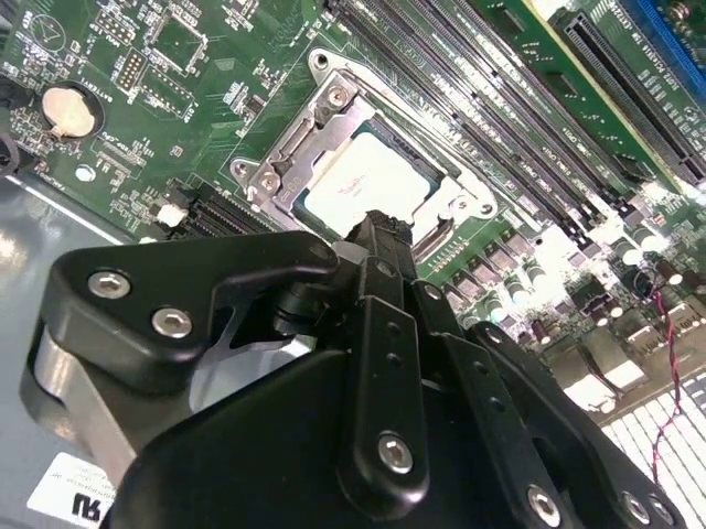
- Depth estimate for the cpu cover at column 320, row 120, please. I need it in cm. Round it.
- Roughly 17 cm.
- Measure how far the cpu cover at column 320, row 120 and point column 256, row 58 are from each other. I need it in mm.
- roughly 33 mm
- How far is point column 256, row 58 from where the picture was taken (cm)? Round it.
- I'd estimate 17 cm.
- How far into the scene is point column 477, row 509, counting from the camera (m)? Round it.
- It's 0.07 m away.
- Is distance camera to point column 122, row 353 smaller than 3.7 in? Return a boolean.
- true
